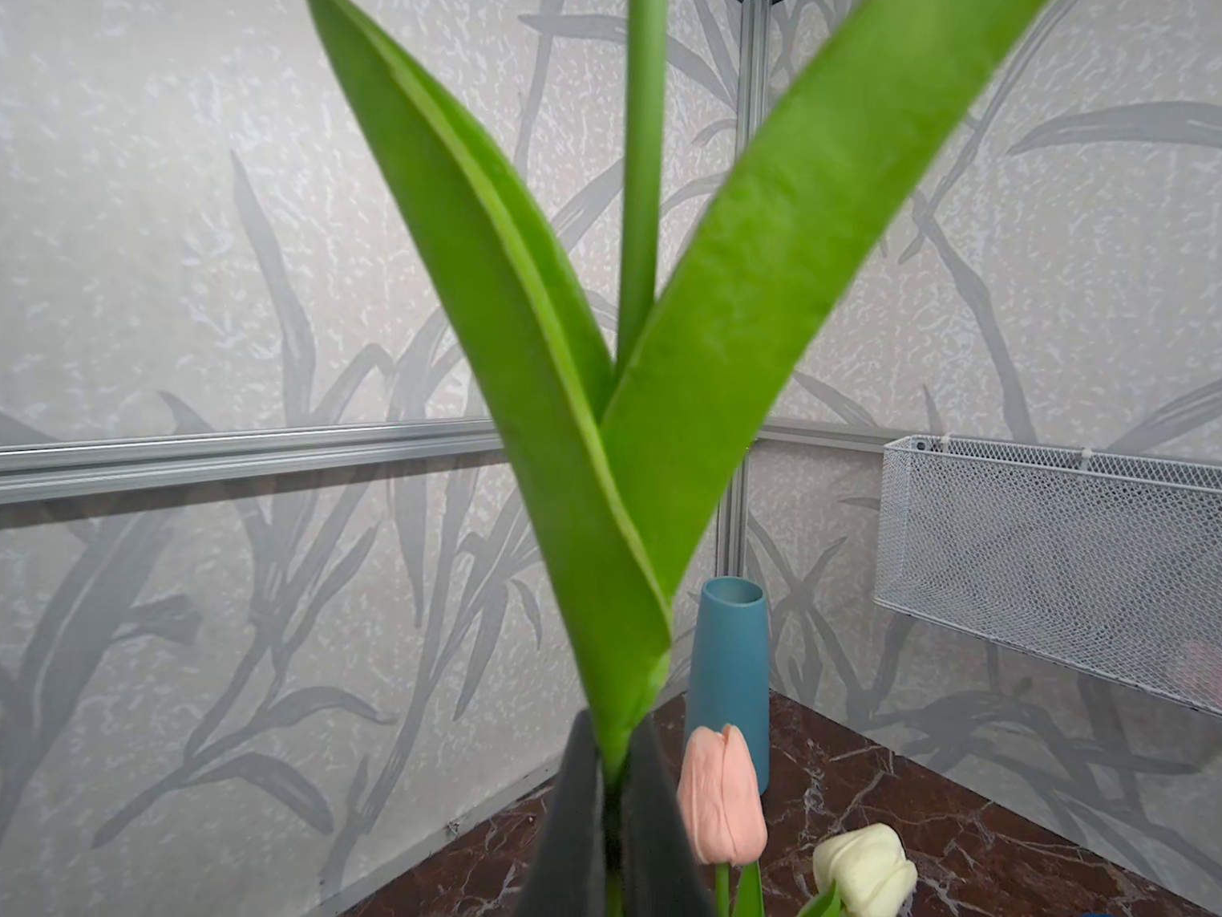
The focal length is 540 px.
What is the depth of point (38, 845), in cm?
36.4
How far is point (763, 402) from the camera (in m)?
0.064
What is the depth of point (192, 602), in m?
0.411
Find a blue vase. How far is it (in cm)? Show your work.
Location: (730, 658)
Opposite edges: (689, 685), (768, 685)
Apparent size = 768 - 689 = 79 px
Real size ≈ 8.5 cm
Depth = focal length * real size / apparent size = 540 * 8.5 / 79 = 58.1 cm
